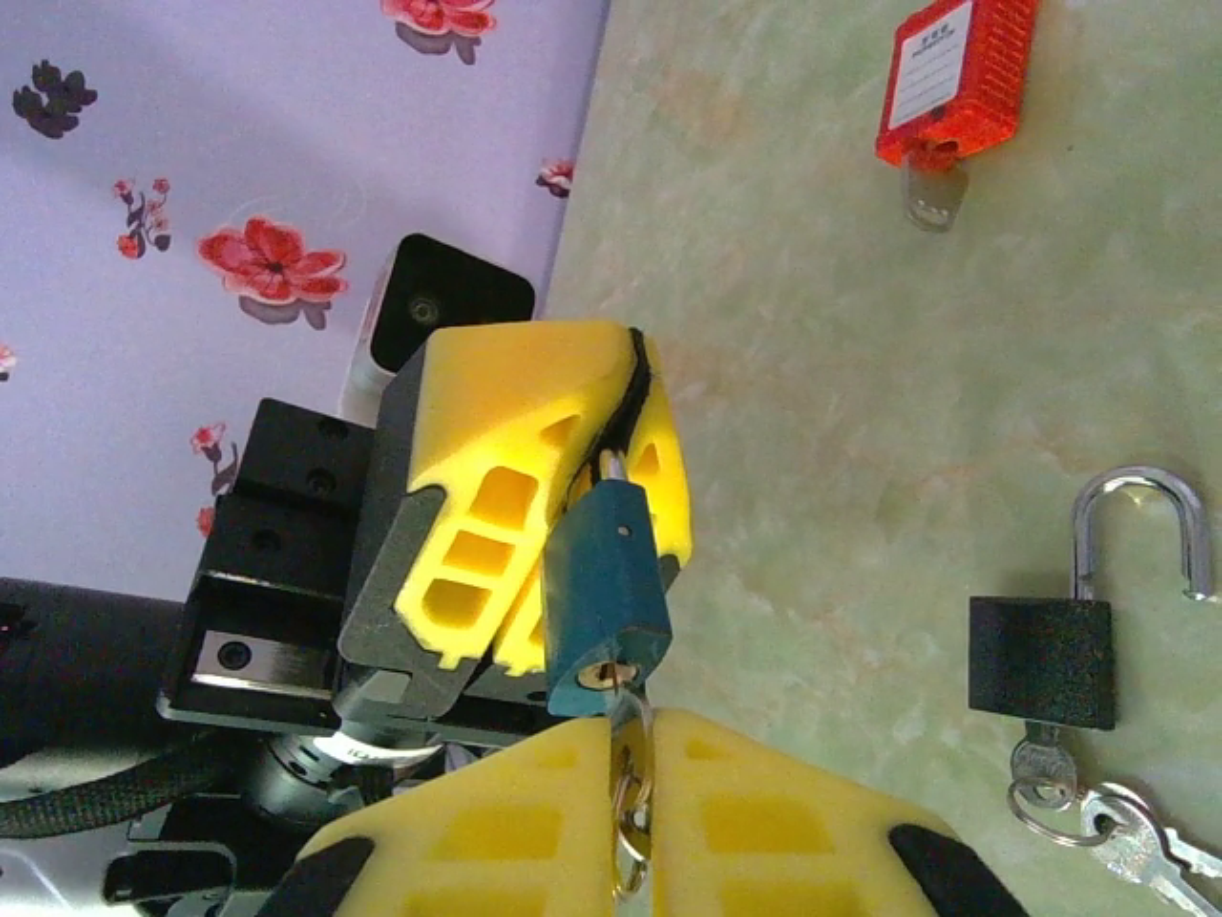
Input: Sanity check: how long is the small teal padlock at <604, 593> really?
Output: around 3.4 cm
Input: Of the red padlock at <961, 52> and the small teal padlock at <604, 593>, which one is farther from the camera?
Output: the red padlock
